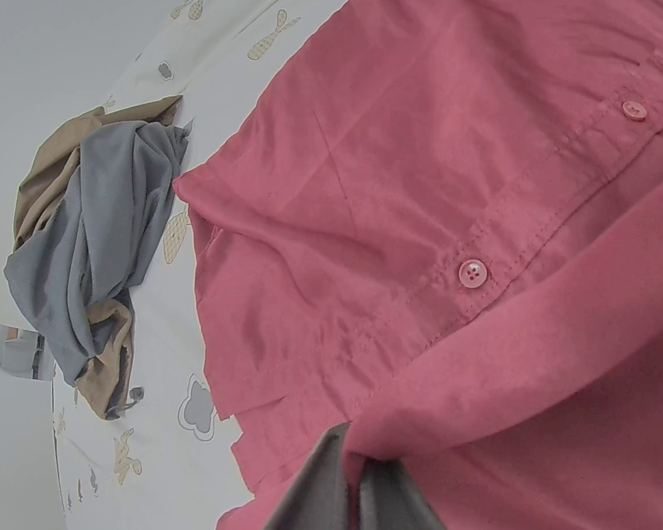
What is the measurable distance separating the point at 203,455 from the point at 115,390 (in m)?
0.176

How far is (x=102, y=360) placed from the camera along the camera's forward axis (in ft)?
0.983

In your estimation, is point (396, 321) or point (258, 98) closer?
point (396, 321)

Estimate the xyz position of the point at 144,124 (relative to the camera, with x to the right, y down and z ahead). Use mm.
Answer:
(-234, -176, 323)

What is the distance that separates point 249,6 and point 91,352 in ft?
1.810

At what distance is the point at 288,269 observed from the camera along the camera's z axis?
16.4 centimetres

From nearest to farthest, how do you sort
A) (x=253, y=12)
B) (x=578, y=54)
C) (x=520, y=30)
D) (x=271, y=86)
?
(x=578, y=54) → (x=520, y=30) → (x=271, y=86) → (x=253, y=12)

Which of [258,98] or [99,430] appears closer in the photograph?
[258,98]

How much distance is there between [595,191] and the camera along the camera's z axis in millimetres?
88

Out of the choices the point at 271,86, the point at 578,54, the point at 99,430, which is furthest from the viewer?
the point at 99,430

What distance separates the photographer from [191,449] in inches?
7.38

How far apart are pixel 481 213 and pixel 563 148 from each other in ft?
0.151

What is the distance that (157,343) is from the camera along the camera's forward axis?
25.4cm

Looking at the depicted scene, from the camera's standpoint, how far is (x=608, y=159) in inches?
3.43

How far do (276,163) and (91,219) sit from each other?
22.0 centimetres

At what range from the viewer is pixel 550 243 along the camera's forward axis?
93 mm

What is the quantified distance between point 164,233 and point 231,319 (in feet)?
0.630

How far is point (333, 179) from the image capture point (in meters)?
0.171

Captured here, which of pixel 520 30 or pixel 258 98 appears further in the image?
pixel 258 98

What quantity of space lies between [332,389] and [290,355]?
3.0 centimetres

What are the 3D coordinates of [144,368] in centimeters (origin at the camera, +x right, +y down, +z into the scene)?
(-18.3, 9.9, 25.7)

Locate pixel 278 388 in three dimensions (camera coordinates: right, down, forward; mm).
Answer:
(-28, 63, 145)

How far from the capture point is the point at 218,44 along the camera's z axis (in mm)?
440
